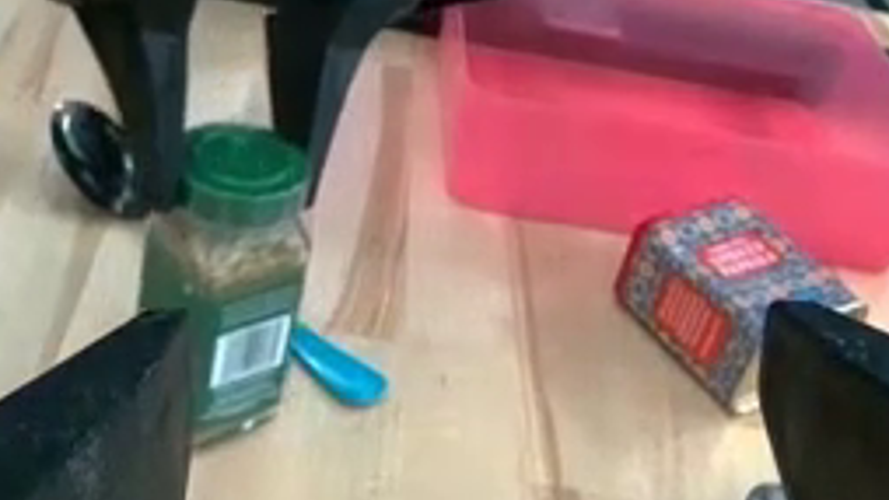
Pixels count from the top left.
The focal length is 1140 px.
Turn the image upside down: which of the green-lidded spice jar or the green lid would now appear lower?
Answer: the green lid
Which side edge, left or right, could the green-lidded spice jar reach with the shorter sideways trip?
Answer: left
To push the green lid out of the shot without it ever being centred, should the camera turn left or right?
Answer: right
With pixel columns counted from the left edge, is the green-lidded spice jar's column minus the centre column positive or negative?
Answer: negative
